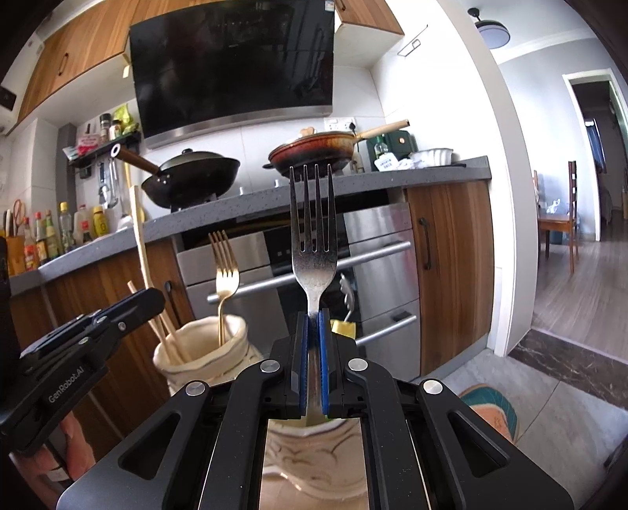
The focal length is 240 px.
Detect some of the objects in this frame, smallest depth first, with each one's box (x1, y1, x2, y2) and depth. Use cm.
1. gold fork: [210, 230, 239, 346]; 20.6 cm
2. stainless steel oven: [177, 203, 420, 381]; 60.0 cm
3. black wok: [111, 144, 240, 210]; 61.5 cm

